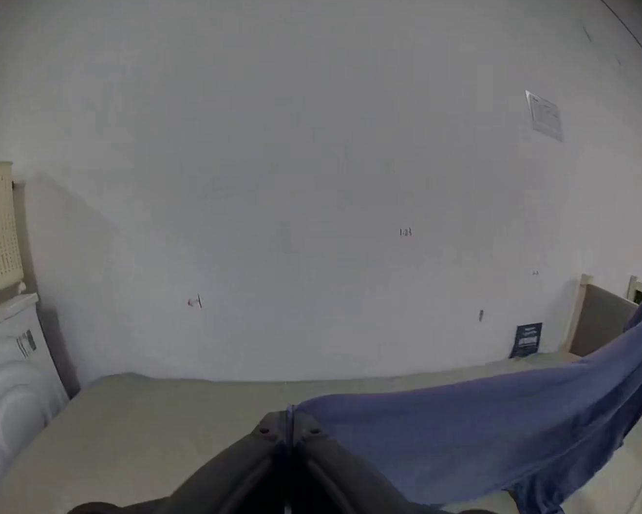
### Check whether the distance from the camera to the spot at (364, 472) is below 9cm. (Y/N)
Y

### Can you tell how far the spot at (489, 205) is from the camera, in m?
About 0.84m from the camera.

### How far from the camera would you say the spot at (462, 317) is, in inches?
The spot at (462, 317) sits about 35in away.

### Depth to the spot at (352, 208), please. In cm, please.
I'd estimate 79cm.

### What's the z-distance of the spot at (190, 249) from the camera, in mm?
Its depth is about 750mm.

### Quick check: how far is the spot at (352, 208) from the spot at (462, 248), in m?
Somewhere around 0.39m.

